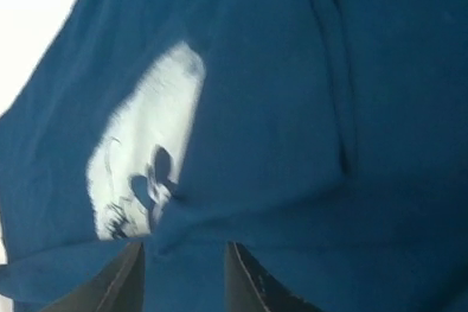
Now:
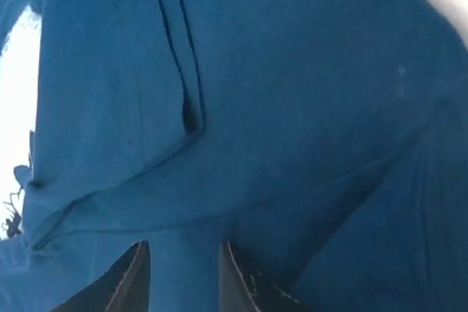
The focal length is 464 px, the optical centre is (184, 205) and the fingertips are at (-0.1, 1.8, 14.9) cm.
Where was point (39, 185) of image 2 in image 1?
[183, 199]
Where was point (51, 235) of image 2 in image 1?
[178, 242]
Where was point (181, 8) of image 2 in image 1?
[348, 70]
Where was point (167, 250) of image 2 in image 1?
[299, 268]
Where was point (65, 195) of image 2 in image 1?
[211, 210]
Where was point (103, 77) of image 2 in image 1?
[262, 116]
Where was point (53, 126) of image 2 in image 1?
[207, 150]
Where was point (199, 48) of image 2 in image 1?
[360, 105]
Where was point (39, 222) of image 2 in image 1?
[176, 230]
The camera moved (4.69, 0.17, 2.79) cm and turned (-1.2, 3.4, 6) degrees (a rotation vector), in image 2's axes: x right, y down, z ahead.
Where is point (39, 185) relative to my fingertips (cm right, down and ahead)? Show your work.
Same point in image 1: (183, 199)
Lens distortion: small
Corrected for the turn = (183, 199) rotated by (1.2, -3.4, -6) degrees = (154, 191)
Shift in x = 154 - 39 = 115 px
Pixels from centre = 154 - 184 = -30 px
Depth = (focal length * move right - pixels from centre * move ahead) / shift = (464 * 4.69 - (-30) * 2.79) / 115 = (2176.16 - (-83.7)) / 115 = 2259.86 / 115 = 19.7 cm
Right of the camera = (x - centre x) * depth / focal length = (39 - 184) * 19.7 / 464 = -6.2 cm
Down from the camera = (y - centre y) * depth / focal length = (185 - 205) * 19.7 / 464 = -0.8 cm
From the fingertips = (right, down, depth) - fingertips = (-6.2, -0.8, 19.7) - (-0.1, 1.8, 14.9) = (-6.1, -2.6, 4.8) cm
If I closed now, would that point be between the fingertips? no
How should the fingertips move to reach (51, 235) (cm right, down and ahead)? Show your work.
Same point in image 1: (178, 242)
Lens distortion: small
Corrected for the turn = (178, 242) rotated by (1.2, -3.4, -6) degrees = (154, 234)
Shift in x = 154 - 51 = 103 px
Pixels from centre = 154 - 184 = -30 px
Depth = (focal length * move right - pixels from centre * move ahead) / shift = (464 * 4.69 - (-30) * 2.79) / 103 = (2176.16 - (-83.7)) / 103 = 2259.86 / 103 = 21.9 cm
Right of the camera = (x - centre x) * depth / focal length = (51 - 184) * 21.9 / 464 = -6.3 cm
Down from the camera = (y - centre y) * depth / focal length = (235 - 205) * 21.9 / 464 = 1.4 cm
From the fingertips = (right, down, depth) - fingertips = (-6.3, 1.4, 21.9) - (-0.1, 1.8, 14.9) = (-6.2, -0.4, 7.0) cm
If I closed now, would that point be between the fingertips? no
